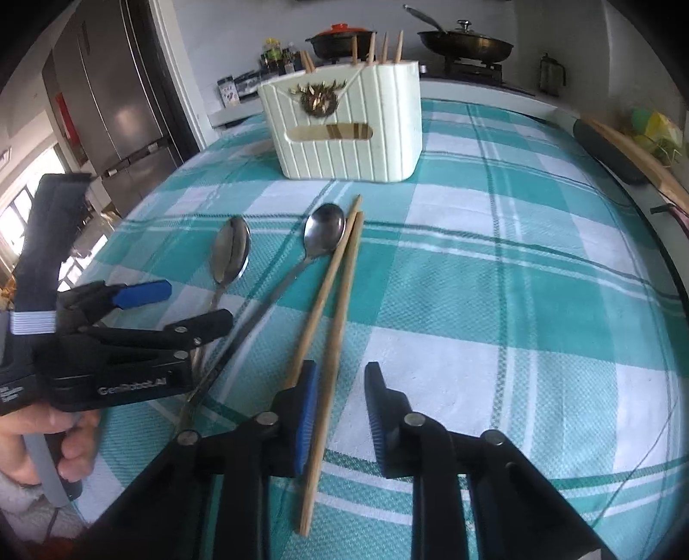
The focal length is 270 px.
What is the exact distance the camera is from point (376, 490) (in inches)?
3.96

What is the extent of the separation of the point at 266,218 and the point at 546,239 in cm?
26.6

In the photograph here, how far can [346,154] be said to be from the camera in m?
0.243

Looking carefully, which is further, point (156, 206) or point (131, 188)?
point (131, 188)

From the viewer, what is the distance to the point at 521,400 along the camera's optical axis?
0.111 metres

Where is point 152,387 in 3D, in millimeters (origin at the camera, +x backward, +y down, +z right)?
(-94, 41, -85)

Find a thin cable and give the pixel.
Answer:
(626, 480)

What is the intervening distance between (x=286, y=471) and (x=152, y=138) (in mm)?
1158

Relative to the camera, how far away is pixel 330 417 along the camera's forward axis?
0.419 feet

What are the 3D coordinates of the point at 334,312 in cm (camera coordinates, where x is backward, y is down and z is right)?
(-16.7, 0.9, -0.3)

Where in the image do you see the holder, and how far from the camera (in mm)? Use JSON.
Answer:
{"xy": [344, 125], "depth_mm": 216}

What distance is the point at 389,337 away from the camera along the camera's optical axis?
15.1 centimetres

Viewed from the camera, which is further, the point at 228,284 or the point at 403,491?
the point at 228,284

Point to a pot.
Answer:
(339,41)

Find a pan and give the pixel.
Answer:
(465,41)

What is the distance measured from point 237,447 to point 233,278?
15.8cm

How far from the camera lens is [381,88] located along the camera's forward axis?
174mm

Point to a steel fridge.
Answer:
(116, 107)

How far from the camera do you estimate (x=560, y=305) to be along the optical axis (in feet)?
0.452

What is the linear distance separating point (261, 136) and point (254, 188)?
0.865 ft

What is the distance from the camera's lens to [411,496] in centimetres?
9.5

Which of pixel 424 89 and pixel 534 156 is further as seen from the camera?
pixel 424 89
